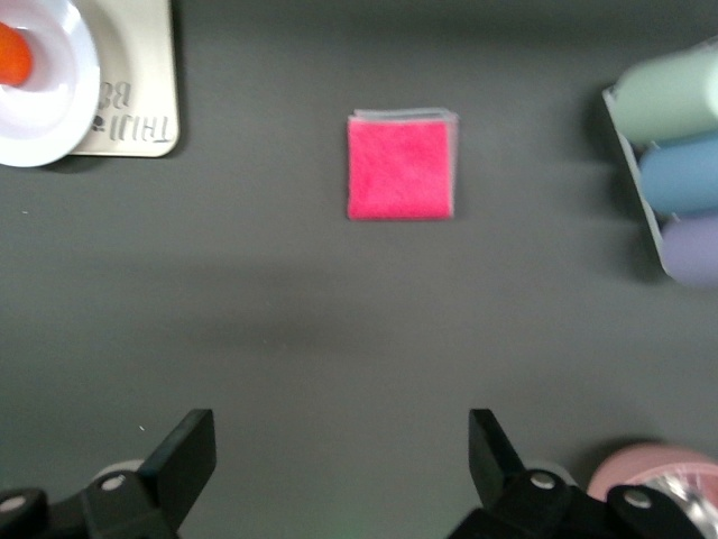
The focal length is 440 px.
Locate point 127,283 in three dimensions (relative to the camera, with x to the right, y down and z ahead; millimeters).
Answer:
(-314, 17, 576)

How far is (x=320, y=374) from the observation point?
0.583 meters

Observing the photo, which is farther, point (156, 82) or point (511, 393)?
point (511, 393)

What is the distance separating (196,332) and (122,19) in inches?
15.27

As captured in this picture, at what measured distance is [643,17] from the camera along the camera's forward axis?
450 millimetres

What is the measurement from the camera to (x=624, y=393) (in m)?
0.550

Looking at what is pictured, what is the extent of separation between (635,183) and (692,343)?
21.4 centimetres

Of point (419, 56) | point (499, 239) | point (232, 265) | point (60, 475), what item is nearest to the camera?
point (419, 56)

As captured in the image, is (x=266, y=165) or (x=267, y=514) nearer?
(x=266, y=165)

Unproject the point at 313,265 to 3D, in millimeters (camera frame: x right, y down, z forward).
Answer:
(-61, -7, 547)

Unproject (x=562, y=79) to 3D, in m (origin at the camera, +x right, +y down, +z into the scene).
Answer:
(0.219, -0.210, 0.470)

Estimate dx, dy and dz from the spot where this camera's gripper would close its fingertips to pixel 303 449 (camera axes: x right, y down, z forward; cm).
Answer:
(-7.3, 19.3, 45.0)

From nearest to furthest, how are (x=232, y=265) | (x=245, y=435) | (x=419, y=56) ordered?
(x=419, y=56) < (x=232, y=265) < (x=245, y=435)

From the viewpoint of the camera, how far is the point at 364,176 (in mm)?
495

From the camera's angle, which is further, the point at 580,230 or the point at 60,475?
the point at 60,475

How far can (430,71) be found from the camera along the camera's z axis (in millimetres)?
481

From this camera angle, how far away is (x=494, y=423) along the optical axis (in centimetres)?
13.7

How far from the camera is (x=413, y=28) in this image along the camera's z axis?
1.549 ft

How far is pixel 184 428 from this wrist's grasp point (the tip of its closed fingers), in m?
0.054

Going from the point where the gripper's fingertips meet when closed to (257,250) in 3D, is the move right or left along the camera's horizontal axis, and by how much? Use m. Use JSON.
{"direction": "left", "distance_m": 0.122}

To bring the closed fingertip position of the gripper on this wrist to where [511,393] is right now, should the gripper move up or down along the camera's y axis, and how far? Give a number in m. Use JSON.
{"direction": "down", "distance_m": 0.100}

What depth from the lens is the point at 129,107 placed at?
516 mm

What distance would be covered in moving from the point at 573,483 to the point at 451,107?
51.6 cm

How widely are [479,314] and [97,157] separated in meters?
0.519

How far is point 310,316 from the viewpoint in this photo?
564 millimetres

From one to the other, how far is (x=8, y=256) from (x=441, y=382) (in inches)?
23.95

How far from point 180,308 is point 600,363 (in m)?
0.549
